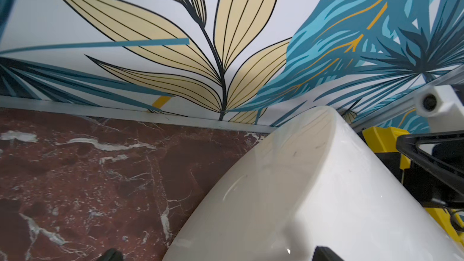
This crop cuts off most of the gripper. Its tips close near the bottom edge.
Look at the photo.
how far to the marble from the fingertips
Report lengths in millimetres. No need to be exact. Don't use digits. two hundred fifty-three millimetres
